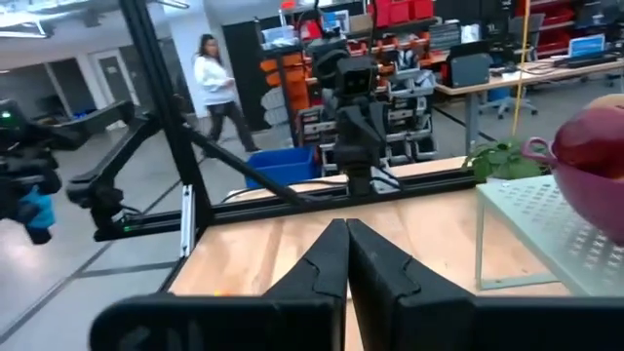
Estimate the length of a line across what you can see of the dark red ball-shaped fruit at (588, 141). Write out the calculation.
Physical span ≈ 4.5 cm
Edge pixels: (588, 108), (588, 172)
Span in the image = 172 - 108 = 64 px
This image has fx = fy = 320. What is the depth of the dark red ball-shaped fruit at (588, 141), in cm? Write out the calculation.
Depth = focal length · physical span / span in the image = 320 · 4.5 / 64 = 22.5 cm
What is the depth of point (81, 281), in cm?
210.2
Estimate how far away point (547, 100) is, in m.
3.947
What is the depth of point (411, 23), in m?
1.989
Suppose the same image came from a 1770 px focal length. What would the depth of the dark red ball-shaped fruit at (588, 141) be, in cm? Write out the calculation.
Depth = focal length · physical span / span in the image = 1770 · 4.5 / 64 = 124.5 cm
